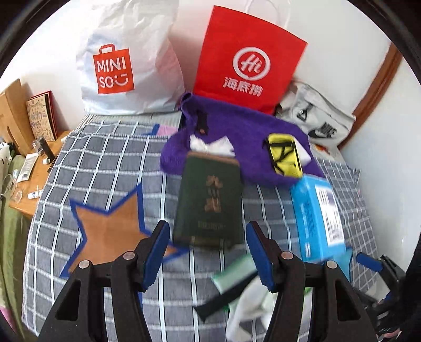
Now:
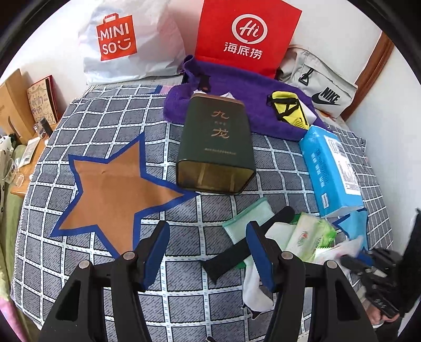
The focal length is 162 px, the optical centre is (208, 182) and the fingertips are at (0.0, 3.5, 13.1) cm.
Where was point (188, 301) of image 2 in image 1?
[182, 333]
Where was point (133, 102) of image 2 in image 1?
[130, 144]
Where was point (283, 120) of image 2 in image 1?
[277, 167]
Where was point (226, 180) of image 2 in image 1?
[217, 238]
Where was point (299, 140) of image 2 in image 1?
[291, 187]
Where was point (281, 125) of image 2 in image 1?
[274, 176]
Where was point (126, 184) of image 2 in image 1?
[126, 237]
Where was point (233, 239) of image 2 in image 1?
[220, 290]
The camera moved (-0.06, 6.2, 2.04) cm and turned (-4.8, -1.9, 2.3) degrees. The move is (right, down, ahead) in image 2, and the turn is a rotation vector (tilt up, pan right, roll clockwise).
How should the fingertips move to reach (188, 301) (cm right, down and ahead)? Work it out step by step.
Same point in image 1: (182, 333)
Lens distortion: too large to triangulate
Depth by eye ≈ 13.6 cm
Right of the camera ≈ -2.1 cm
Down from the camera ≈ 12.4 cm
From the fingertips = (right, down, depth) - fingertips = (-2.1, 12.4, 13.6) - (0.0, 3.5, 13.1) = (-2.1, 8.9, 0.5) cm
Between the fingers? no
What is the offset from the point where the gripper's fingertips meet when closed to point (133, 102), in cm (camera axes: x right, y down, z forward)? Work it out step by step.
Same point in image 1: (130, 144)
Lens distortion: too large to triangulate
Depth by eye ≈ 25.6 cm
Right of the camera ≈ -14.1 cm
Down from the camera ≈ -15.2 cm
From the fingertips = (right, down, depth) - fingertips = (-14.1, -15.2, 25.6) - (0.0, 3.5, 13.1) = (-14.1, -18.7, 12.5) cm
Between the fingers? no
